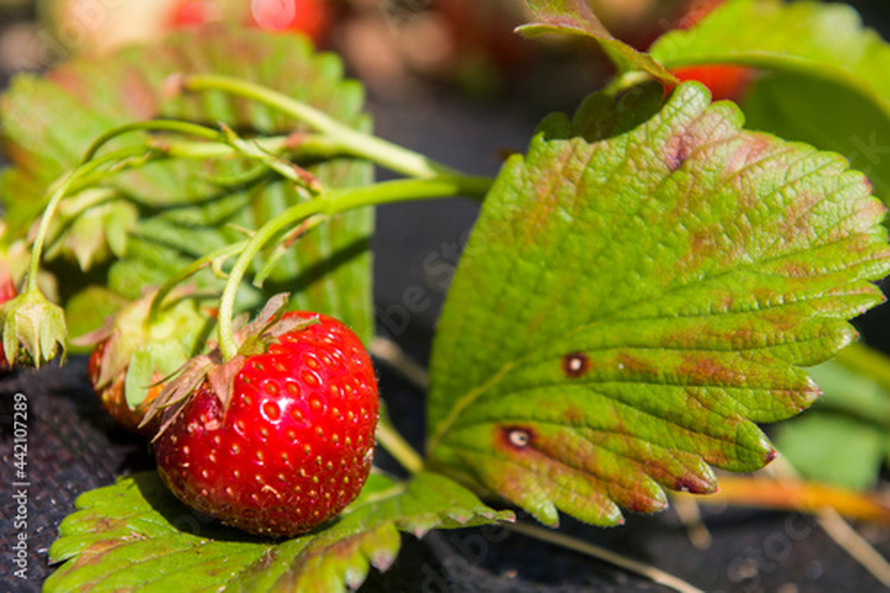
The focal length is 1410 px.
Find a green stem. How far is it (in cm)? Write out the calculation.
Pixel: (333, 209)
Edges: (223, 291), (490, 180)
Apparent span = √((490 - 223)² + (291 - 180)²) = 289 px
Actual span ≈ 4.2 cm
Depth = focal length · actual span / apparent span = 1410 · 4.2 / 289 = 20.5 cm
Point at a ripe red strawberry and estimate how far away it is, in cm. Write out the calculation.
Pixel: (275, 430)
Edges: (186, 503), (365, 353)
Apparent span = √((365 - 186)² + (503 - 353)²) = 234 px
Actual span ≈ 2.9 cm
Depth = focal length · actual span / apparent span = 1410 · 2.9 / 234 = 17.5 cm
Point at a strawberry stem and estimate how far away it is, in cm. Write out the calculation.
Pixel: (324, 125)
Edges: (182, 79), (453, 171)
Apparent span = √((453 - 182)² + (171 - 79)²) = 286 px
Actual span ≈ 4.6 cm
Depth = focal length · actual span / apparent span = 1410 · 4.6 / 286 = 22.7 cm
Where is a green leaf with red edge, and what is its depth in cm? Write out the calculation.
Pixel: (234, 558)
Edges: (52, 554), (511, 519)
Apparent span = √((511 - 52)² + (554 - 519)²) = 460 px
Actual span ≈ 5.6 cm
Depth = focal length · actual span / apparent span = 1410 · 5.6 / 460 = 17.2 cm
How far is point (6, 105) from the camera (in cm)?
23.4
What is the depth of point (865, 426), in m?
0.295
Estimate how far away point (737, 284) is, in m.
0.181
